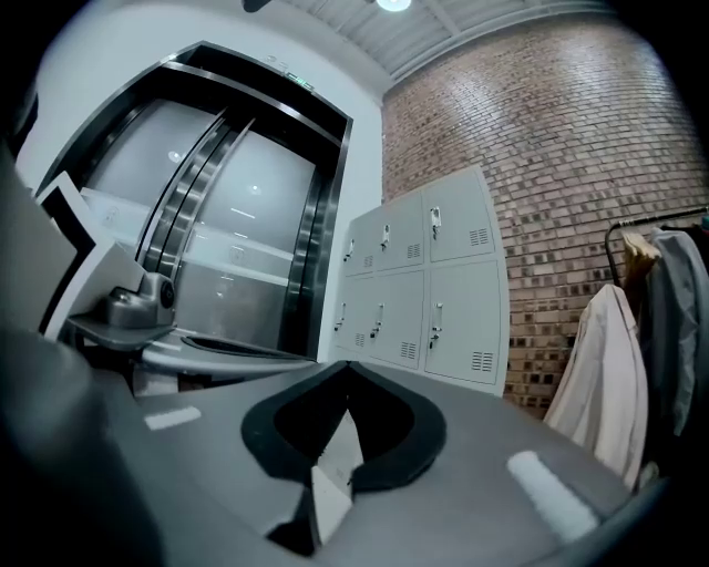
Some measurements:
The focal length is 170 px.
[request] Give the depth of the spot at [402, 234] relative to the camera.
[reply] 827mm.
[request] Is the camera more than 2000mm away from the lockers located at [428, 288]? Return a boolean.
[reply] False
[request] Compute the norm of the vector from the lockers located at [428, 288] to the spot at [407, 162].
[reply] 1524mm.
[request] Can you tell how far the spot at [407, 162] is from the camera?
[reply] 1477mm.
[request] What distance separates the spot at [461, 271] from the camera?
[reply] 572mm.
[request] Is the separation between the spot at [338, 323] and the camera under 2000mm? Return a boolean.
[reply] True
